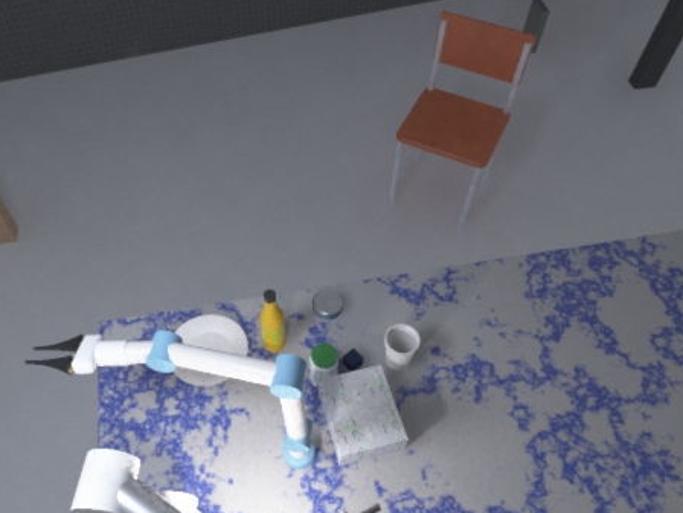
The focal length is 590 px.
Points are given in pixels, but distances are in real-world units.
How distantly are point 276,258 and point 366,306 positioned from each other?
51.69 inches

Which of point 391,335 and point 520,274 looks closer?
point 391,335

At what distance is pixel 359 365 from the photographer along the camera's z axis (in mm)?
1534

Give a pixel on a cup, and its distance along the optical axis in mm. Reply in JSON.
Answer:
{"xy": [400, 342], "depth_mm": 1554}

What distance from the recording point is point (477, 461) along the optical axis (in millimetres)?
1406

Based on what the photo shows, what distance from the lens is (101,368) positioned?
4.952ft

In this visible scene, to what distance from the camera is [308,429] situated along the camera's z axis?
1.284 meters

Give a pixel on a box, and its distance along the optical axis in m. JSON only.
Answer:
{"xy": [362, 414], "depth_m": 1.391}

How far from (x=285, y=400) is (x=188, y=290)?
178.4 cm

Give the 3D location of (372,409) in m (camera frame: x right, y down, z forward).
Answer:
(0.074, 0.366, 1.399)

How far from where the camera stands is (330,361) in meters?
1.415

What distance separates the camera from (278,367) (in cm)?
105.9

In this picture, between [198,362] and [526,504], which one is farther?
[526,504]

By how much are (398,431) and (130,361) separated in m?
0.631

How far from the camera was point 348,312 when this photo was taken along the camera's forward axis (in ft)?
5.415

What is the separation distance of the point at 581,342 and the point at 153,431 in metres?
1.146

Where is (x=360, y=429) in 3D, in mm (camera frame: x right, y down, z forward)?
(44, 405, 1367)

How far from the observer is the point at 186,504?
115.2 cm

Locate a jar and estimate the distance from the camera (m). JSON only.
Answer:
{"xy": [322, 362], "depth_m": 1.411}

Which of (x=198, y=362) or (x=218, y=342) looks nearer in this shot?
(x=198, y=362)

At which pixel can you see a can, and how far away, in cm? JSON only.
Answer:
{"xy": [327, 304], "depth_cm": 162.1}
